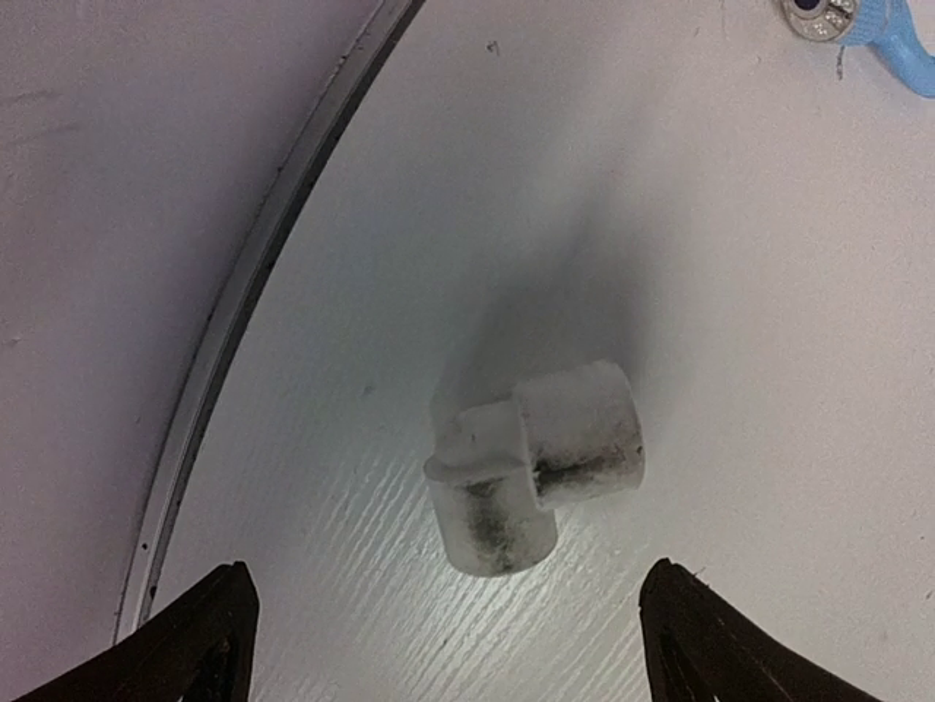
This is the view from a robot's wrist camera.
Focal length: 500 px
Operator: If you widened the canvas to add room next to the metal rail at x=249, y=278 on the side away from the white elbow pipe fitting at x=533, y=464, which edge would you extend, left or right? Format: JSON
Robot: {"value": "left"}
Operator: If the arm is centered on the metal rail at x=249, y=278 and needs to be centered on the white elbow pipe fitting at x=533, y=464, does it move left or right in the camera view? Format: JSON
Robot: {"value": "right"}
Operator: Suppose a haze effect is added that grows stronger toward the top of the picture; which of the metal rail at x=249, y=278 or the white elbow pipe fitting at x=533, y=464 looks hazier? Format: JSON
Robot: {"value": "the metal rail"}
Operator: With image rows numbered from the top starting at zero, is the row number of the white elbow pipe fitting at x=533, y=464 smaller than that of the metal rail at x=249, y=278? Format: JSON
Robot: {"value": "no"}
